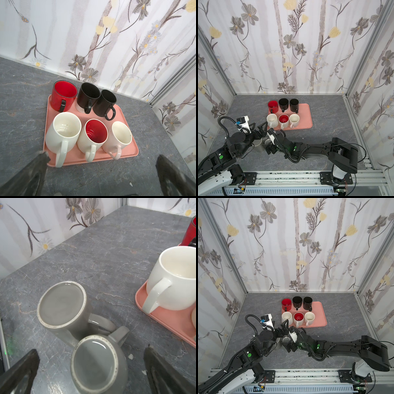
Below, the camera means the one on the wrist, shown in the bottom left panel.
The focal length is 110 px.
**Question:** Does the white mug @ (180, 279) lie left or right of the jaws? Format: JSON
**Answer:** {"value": "right"}

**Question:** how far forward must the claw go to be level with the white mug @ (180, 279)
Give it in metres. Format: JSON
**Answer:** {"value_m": 0.098}

